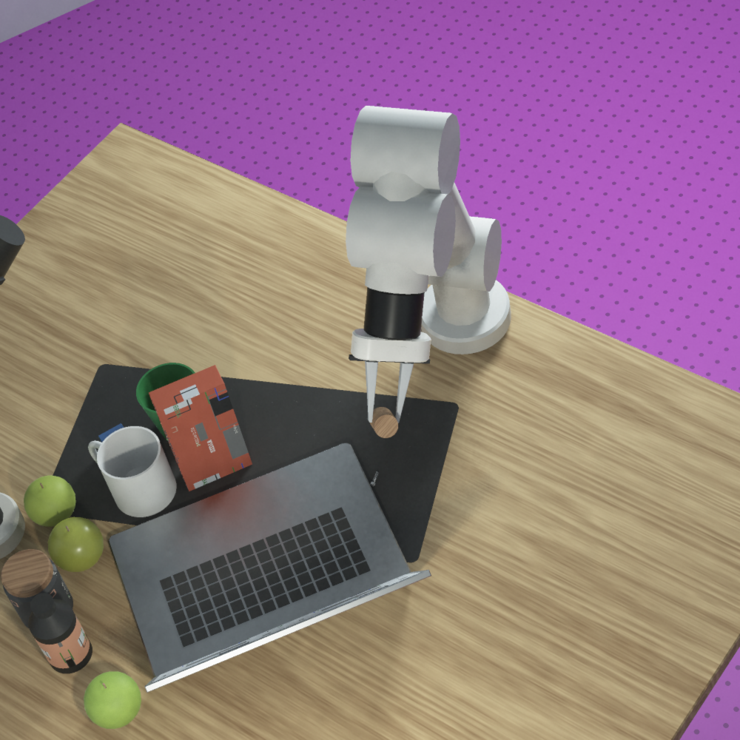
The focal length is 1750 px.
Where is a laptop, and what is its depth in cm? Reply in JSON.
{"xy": [257, 563], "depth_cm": 233.5}
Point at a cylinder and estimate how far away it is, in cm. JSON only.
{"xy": [384, 422], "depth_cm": 218.6}
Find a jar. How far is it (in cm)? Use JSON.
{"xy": [32, 581], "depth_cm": 226.2}
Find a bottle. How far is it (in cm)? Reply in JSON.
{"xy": [59, 634], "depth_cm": 221.8}
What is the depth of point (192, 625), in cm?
229.0
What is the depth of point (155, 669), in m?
2.258
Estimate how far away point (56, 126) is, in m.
4.325
